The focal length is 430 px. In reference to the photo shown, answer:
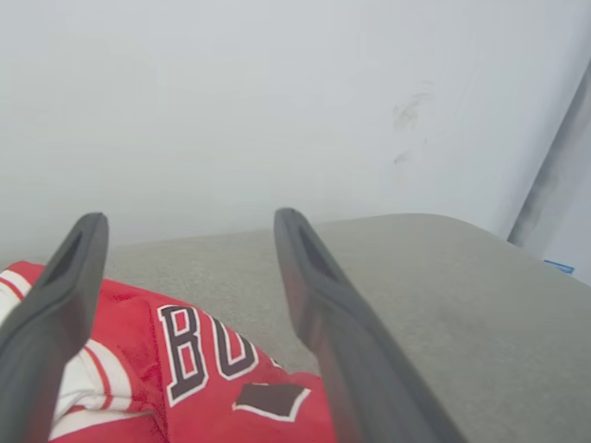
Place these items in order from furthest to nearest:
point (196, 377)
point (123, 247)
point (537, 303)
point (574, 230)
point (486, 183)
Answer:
point (574, 230) > point (486, 183) > point (537, 303) > point (123, 247) > point (196, 377)

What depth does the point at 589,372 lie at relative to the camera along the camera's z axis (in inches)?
16.00

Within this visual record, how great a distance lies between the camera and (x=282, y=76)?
625 millimetres

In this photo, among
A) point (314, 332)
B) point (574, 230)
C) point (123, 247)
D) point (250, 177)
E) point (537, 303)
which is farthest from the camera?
point (574, 230)

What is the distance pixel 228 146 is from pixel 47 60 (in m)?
0.275

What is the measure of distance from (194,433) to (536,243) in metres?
1.259

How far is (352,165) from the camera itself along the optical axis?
0.788 metres

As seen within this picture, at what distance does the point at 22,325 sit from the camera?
0.211 ft

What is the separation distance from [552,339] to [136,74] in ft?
1.715

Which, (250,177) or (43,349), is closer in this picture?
(43,349)

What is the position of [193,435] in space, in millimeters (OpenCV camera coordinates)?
(-50, 105, 206)

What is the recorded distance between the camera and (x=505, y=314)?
1.501ft

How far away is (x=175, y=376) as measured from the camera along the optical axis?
23.3 centimetres

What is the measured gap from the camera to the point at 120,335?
25.4 cm

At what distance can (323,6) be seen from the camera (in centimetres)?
61.4

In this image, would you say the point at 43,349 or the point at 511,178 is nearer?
the point at 43,349

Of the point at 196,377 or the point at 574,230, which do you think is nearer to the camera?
the point at 196,377

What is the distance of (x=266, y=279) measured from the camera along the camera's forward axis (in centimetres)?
41.5

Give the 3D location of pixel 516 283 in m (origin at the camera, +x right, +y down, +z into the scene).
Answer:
(0.240, 0.068, 0.525)

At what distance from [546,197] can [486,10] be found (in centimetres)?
59.1

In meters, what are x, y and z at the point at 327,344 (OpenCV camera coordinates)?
(0.005, 0.022, 0.080)

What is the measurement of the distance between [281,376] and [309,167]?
513 millimetres

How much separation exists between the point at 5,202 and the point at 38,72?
170 millimetres
